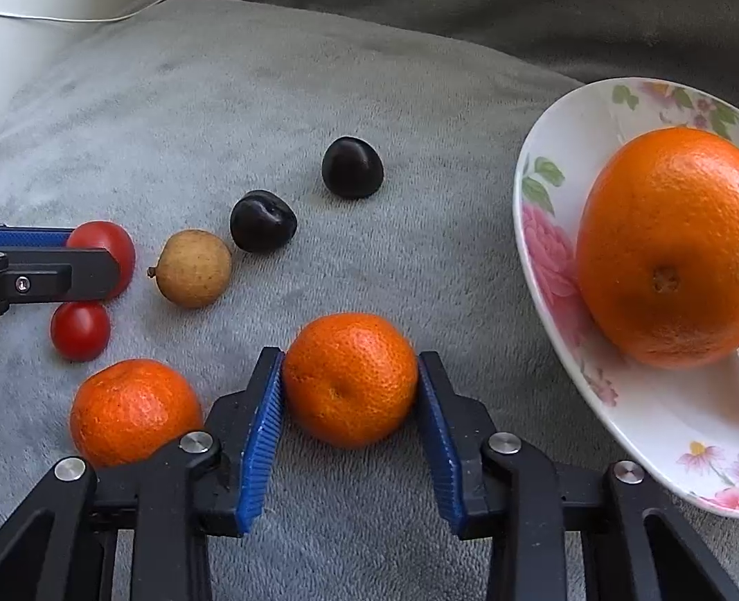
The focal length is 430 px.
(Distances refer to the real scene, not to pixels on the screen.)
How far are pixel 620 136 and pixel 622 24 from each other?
0.313 feet

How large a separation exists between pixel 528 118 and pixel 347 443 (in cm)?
15.5

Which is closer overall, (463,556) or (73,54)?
(463,556)

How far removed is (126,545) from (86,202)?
0.510ft

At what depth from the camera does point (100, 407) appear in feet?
0.309

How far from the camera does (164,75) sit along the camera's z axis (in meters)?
0.217

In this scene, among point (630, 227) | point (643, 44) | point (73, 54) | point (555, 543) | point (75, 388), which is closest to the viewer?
point (555, 543)

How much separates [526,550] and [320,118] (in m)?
0.180

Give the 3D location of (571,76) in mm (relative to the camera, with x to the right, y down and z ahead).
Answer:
(119, -124, 202)

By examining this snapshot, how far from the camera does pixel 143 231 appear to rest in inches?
6.23

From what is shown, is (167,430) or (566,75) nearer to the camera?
(167,430)

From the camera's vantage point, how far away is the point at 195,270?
12.7 cm

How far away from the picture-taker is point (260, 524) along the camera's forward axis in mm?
104

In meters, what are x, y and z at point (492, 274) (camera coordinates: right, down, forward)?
(0.040, -0.008, 0.136)

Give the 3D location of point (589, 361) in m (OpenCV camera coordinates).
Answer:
(0.055, 0.016, 0.097)

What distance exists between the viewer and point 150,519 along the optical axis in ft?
0.183

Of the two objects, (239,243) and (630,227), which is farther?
(239,243)

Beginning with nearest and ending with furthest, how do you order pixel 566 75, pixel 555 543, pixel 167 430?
pixel 555 543
pixel 167 430
pixel 566 75

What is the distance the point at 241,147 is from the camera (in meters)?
0.176

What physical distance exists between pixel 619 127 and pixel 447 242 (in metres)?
0.088

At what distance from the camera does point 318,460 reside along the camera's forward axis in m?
0.113

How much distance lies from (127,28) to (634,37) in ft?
1.262

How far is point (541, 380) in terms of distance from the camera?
0.118m
